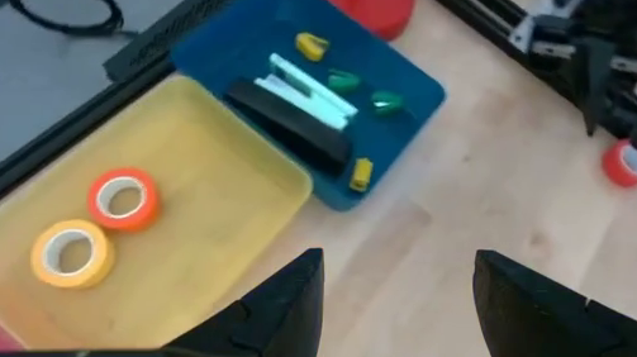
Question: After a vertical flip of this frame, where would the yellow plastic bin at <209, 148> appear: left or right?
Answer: left

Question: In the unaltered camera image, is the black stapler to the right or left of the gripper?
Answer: left

